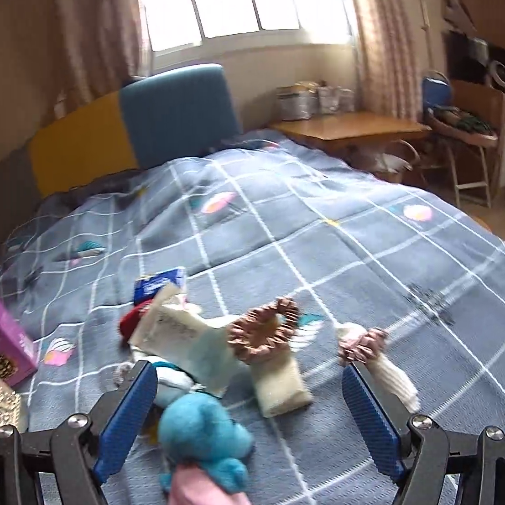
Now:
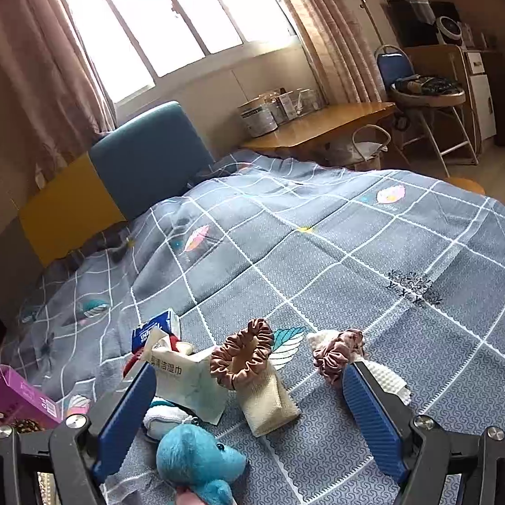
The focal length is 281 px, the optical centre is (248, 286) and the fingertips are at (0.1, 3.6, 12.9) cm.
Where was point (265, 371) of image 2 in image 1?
[286, 351]
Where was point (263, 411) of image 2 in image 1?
[280, 392]
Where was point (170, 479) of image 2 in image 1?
[178, 451]
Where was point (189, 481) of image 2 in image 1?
[202, 456]
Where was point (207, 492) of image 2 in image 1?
[220, 471]
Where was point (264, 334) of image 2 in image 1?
[292, 314]
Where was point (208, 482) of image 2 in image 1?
[222, 460]
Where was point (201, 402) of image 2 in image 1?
[209, 371]
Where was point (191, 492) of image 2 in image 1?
[199, 468]
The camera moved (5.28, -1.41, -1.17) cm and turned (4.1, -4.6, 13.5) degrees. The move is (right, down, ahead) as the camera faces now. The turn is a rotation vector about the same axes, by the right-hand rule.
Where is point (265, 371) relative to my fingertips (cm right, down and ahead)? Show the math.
Match in image 1: (286, 351)
Lens distortion: small
With the camera's turn undone = (286, 351) rotated by (-4.1, 4.6, -13.5) degrees = (327, 360)
Shift in x = 327 - 265 = 62 px
Pixels from centre = 327 - 248 = 79 px
Depth = (focal length * move right - pixels from centre * move ahead) / shift = (281 * 5.28 - 79 * (-1.17)) / 62 = (1483.68 - (-92.43)) / 62 = 1576.11 / 62 = 25.4 cm
Right of the camera ~ 1.6 cm
Down from the camera ~ 7.9 cm
From the fingertips = (right, down, depth) - fingertips = (1.6, 7.9, 25.4) - (0.1, 3.6, 12.9) = (1.5, 4.3, 12.5) cm
Between the fingers? no
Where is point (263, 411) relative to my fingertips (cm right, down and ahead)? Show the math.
Match in image 1: (280, 392)
Lens distortion: small
With the camera's turn undone = (280, 392) rotated by (-4.1, 4.6, -13.5) degrees = (332, 404)
Shift in x = 332 - 263 = 69 px
Pixels from centre = 332 - 248 = 84 px
Depth = (focal length * move right - pixels from centre * move ahead) / shift = (281 * 5.28 - 84 * (-1.17)) / 69 = (1483.68 - (-98.28)) / 69 = 1581.96 / 69 = 22.9 cm
Right of the camera ~ 1.3 cm
Down from the camera ~ 11.0 cm
From the fingertips = (right, down, depth) - fingertips = (1.3, 11.0, 22.9) - (0.1, 3.6, 12.9) = (1.2, 7.4, 10.0) cm
Between the fingers? no
